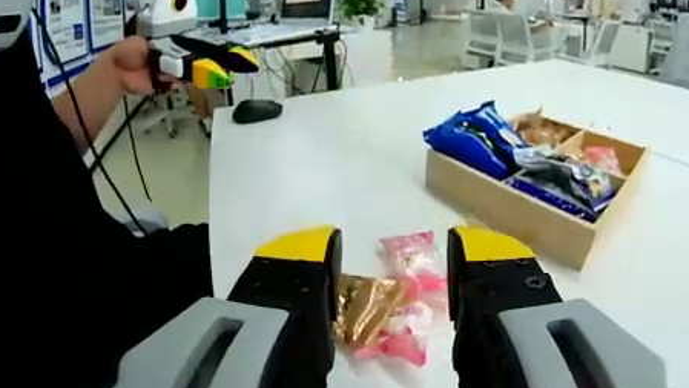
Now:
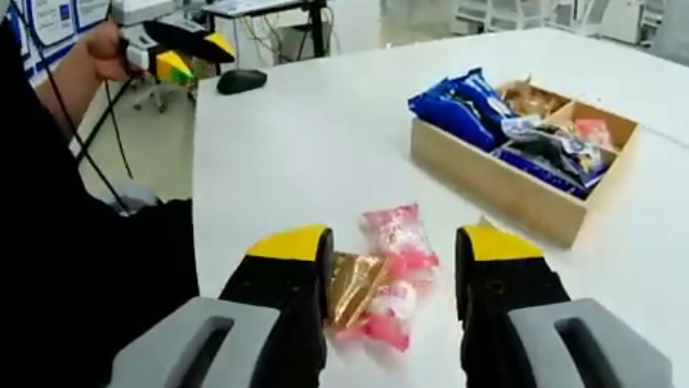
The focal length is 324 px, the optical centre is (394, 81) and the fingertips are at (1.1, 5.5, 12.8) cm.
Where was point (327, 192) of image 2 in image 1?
[344, 219]
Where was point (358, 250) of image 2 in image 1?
[375, 274]
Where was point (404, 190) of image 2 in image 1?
[419, 218]
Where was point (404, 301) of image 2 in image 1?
[420, 319]
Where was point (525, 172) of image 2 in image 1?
[536, 199]
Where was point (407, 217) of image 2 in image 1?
[422, 243]
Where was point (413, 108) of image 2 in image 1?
[428, 139]
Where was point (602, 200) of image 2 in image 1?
[610, 222]
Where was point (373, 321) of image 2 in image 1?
[390, 338]
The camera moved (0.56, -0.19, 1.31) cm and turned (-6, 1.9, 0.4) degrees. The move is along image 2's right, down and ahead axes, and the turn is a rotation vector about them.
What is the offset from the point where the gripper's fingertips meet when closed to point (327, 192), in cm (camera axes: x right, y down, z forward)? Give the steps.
In image 1: (344, 219)
Lens distortion: too large to triangulate
Depth ≈ 29.3 cm
Right of the camera ≈ -6.4 cm
Down from the camera ≈ 10.7 cm
From the fingertips = (right, down, depth) - fingertips = (-6.4, 10.7, 29.3) - (1.1, 5.5, 12.8) = (-7.5, 5.2, 16.5) cm
Is that point where the fingertips would close? no
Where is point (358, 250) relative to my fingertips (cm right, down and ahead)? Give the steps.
In image 1: (375, 274)
Lens distortion: too large to triangulate
Depth ≈ 22.4 cm
Right of the camera ≈ -2.8 cm
Down from the camera ≈ 13.1 cm
From the fingertips = (right, down, depth) - fingertips = (-2.8, 13.1, 22.4) - (1.1, 5.5, 12.8) = (-3.9, 7.6, 9.6) cm
Is that point where the fingertips would close? no
